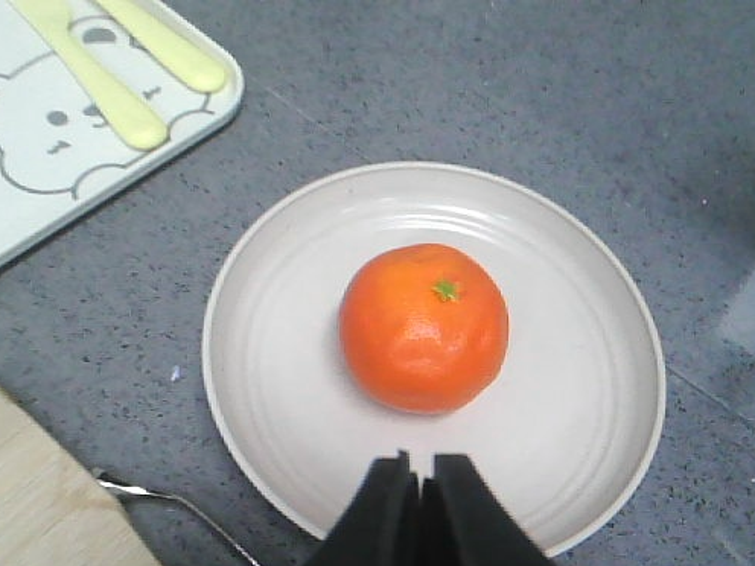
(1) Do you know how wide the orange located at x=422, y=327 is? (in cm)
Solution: 6.9 centimetres
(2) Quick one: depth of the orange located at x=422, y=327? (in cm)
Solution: 29.0 centimetres
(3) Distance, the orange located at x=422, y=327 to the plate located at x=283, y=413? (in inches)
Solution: 3.0 inches
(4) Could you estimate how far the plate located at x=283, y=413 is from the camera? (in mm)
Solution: 319 millimetres
